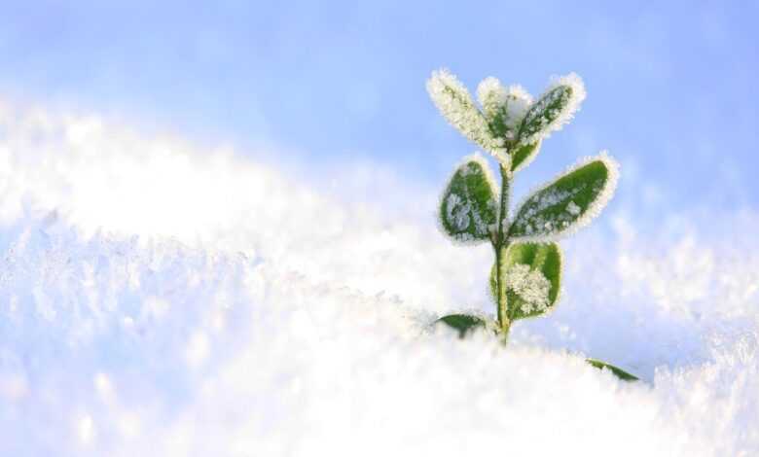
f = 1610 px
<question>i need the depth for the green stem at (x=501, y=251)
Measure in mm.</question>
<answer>It's about 303 millimetres away.</answer>
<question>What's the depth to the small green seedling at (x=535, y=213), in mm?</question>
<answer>It's 299 millimetres away.</answer>
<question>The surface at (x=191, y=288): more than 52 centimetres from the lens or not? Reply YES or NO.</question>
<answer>NO</answer>
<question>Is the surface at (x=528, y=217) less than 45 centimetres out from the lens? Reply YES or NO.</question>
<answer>YES</answer>
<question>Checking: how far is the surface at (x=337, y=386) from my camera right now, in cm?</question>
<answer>That's 22.0 centimetres.</answer>
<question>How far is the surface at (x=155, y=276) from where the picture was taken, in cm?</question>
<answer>Estimated at 23.5 centimetres.</answer>
